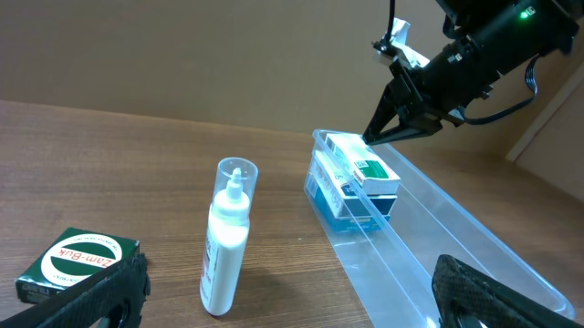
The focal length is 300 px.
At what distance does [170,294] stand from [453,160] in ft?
2.519

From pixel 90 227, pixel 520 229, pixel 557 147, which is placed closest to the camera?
pixel 90 227

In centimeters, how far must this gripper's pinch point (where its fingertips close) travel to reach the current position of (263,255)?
25.4

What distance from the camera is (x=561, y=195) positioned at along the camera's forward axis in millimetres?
780

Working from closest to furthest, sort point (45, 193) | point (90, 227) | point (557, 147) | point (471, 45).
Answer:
point (471, 45)
point (90, 227)
point (45, 193)
point (557, 147)

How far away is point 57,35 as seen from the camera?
17.93 inches

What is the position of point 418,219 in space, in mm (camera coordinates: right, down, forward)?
(171, 74, 402)

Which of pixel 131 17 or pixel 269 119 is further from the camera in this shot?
pixel 269 119

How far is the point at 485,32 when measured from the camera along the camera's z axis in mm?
261

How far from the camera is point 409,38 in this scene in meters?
0.628

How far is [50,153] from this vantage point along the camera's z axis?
0.393 meters

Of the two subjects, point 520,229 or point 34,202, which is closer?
point 34,202

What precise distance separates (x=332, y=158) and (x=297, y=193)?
9.9 centimetres

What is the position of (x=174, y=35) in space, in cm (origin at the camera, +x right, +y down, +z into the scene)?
(-20.1, -22.1, 50.1)

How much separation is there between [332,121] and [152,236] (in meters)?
0.480

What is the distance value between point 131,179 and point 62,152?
109 mm

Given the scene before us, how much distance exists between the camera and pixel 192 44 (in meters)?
0.517

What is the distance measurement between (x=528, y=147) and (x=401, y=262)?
0.918 m

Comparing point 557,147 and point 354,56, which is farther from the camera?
point 557,147

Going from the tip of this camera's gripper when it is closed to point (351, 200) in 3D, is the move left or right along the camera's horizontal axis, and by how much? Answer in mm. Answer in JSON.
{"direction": "right", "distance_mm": 68}

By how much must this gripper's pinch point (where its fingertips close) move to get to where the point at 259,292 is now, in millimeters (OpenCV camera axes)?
(-32, 93, 198)

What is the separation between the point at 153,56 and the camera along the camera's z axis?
0.509 meters

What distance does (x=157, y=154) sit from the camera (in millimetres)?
456

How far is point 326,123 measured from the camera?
0.688 metres

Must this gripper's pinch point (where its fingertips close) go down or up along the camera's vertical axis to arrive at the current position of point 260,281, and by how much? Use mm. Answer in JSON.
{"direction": "down", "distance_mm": 87}

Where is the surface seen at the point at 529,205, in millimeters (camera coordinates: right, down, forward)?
(540, 93, 667)

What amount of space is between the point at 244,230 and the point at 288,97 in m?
0.447
